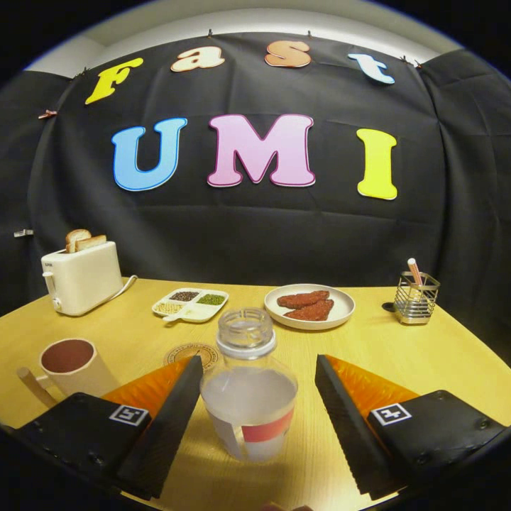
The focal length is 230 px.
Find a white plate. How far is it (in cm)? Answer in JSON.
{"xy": [338, 321], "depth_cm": 38.5}
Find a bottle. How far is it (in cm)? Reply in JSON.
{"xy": [250, 382], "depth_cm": 11.4}
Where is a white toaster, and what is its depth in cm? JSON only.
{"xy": [83, 279], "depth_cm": 42.4}
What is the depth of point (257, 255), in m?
0.74
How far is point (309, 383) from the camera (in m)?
0.25
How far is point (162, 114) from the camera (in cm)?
62.0
